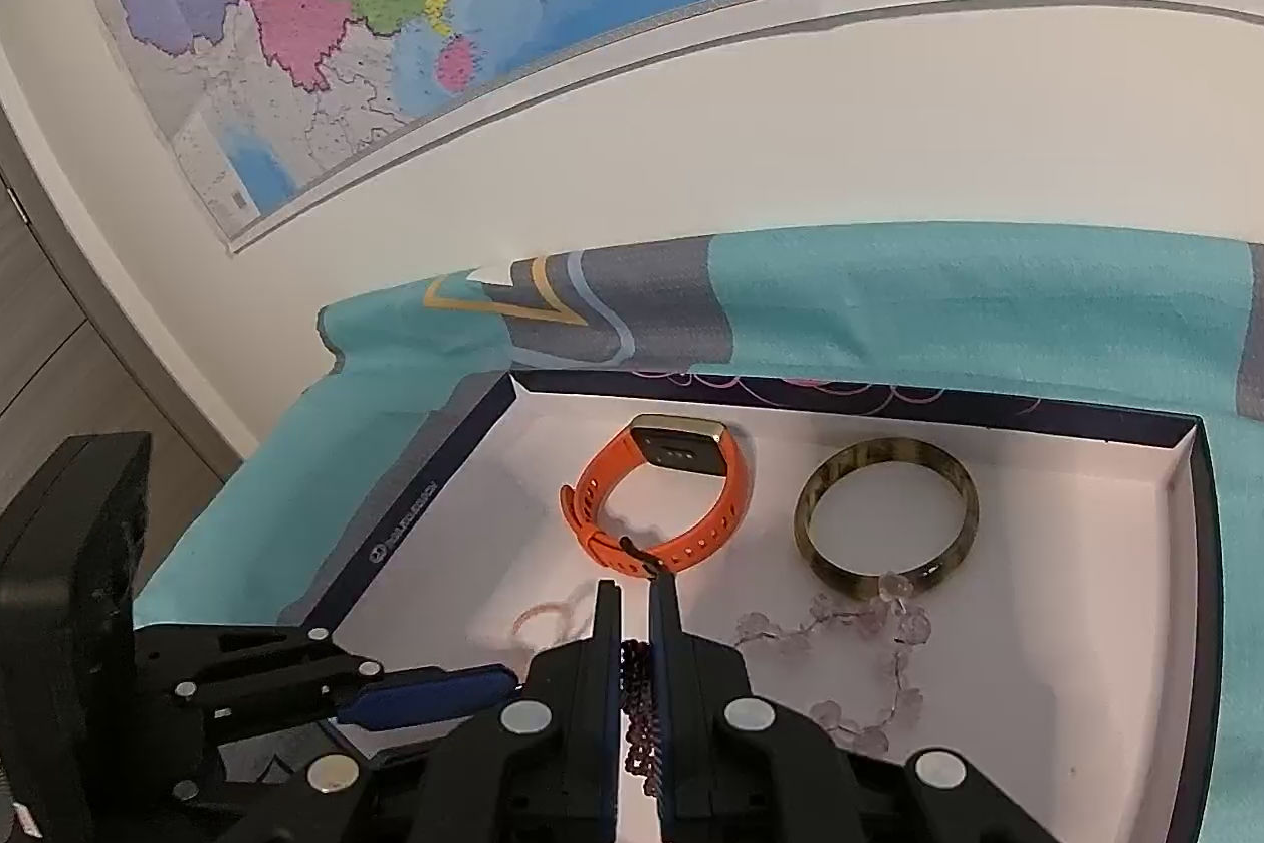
Prompt: To grasp the orange watch seen at (667, 442), what opening width is needed? Use cm. No need to be exact. Digits only.
Response: 7

